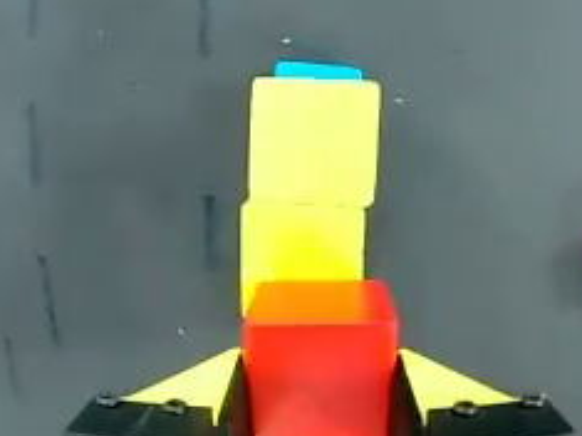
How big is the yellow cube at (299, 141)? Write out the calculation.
True size ≈ 3.0 cm
Edge pixels: (248, 140), (377, 144)
Size in the image = sqrt((377 - 248)^2 + (144 - 140)^2) = 129 px
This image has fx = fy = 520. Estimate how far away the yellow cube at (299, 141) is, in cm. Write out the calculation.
Distance = focal length * true size / size in the image = 520 * 3.0 / 129 = 12.1 cm
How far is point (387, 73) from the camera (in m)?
0.21
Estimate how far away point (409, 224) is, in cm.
21.4
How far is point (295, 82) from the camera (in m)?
0.12
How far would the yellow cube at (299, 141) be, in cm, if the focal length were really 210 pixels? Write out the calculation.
Distance = focal length * true size / size in the image = 210 * 3.0 / 129 = 4.9 cm
